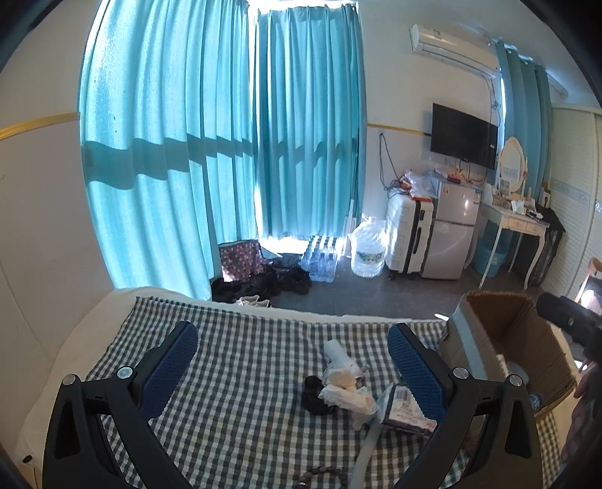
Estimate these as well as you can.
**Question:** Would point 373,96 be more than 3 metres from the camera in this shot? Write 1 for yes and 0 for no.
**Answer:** 0

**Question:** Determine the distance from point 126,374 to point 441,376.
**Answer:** 0.114 metres

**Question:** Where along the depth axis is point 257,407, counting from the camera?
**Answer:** 0.338 metres

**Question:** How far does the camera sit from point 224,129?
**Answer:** 1.331 metres

